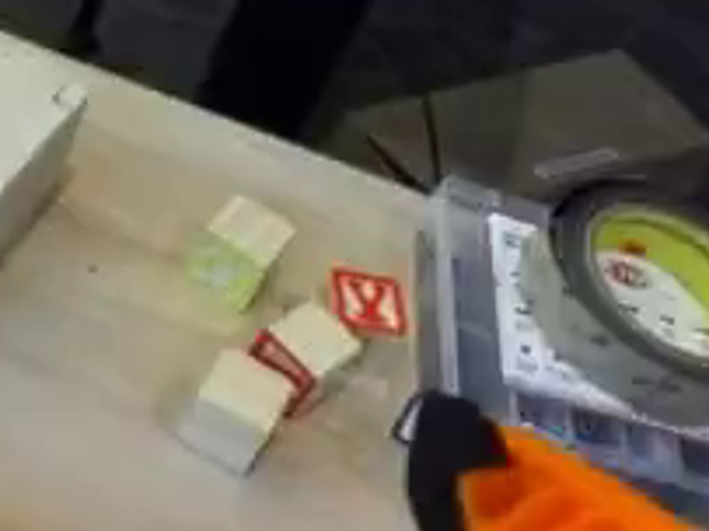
Tell me the distance between the camera and the spot at (682, 162). In feet, please. A rough figure will do. That's 8 feet.
what is distance of the spot at (190, 47) to the camera
In feet, please. A rough figure will do. The depth is 7 feet.
Distance, the spot at (682, 162) to the spot at (679, 200) (feet)? A rough figure will do. It comes to 6 feet.
How far is the spot at (483, 127) from me, looking through this camera (feet)? A rough figure will do. Close to 7 feet.
